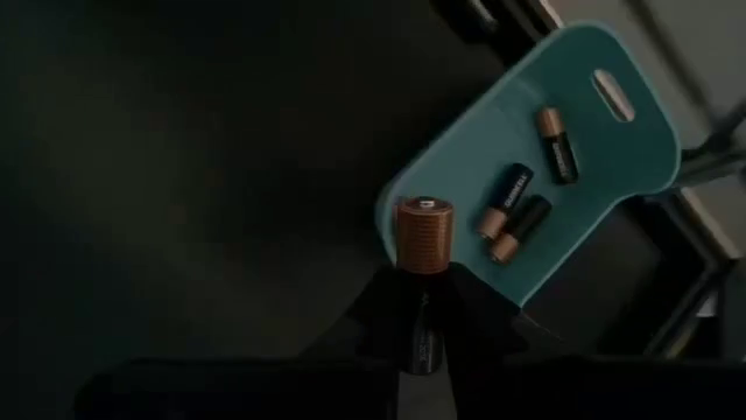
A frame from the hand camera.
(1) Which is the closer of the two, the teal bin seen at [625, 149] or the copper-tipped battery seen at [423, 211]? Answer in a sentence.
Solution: That would be the copper-tipped battery.
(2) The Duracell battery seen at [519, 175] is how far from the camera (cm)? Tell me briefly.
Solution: 23 cm or so.
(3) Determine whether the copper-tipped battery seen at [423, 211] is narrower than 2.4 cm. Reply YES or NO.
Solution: YES
